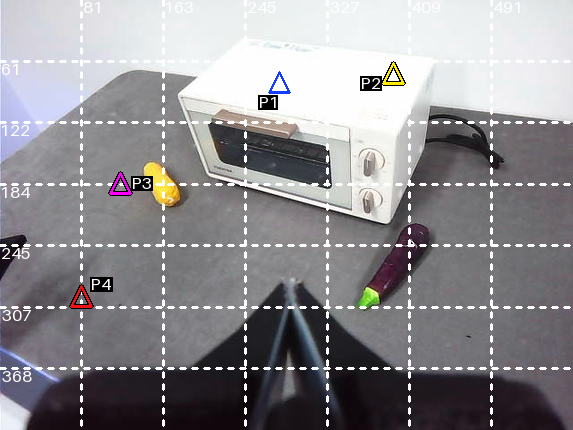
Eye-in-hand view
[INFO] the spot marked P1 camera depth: 63.2 centimetres
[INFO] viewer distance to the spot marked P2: 61.3 centimetres
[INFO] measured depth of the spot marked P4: 63.8 centimetres
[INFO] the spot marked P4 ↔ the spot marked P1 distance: 45.9 centimetres
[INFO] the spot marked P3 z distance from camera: 82.1 centimetres
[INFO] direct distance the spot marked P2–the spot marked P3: 56.4 centimetres
